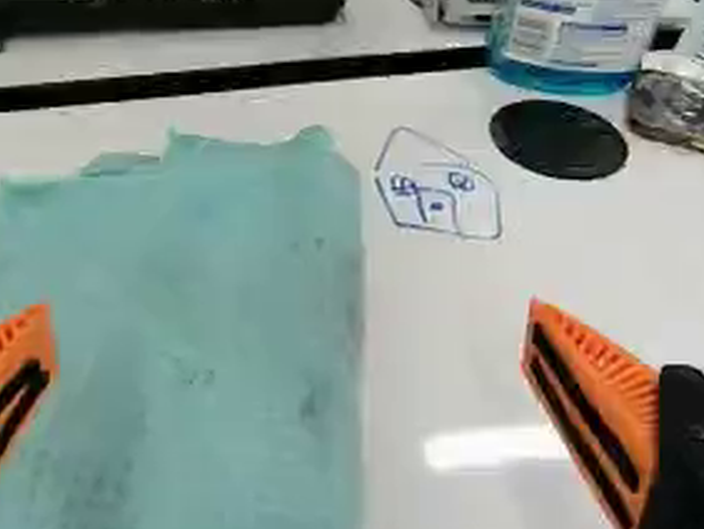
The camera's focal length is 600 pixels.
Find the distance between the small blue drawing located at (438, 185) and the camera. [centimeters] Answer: 38.4 cm
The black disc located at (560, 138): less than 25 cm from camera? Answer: no
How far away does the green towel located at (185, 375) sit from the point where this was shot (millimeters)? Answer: 267 mm
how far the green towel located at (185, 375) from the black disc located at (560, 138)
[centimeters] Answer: 29.9 cm
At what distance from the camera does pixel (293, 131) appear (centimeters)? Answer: 41.2 cm
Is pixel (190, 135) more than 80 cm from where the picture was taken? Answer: no
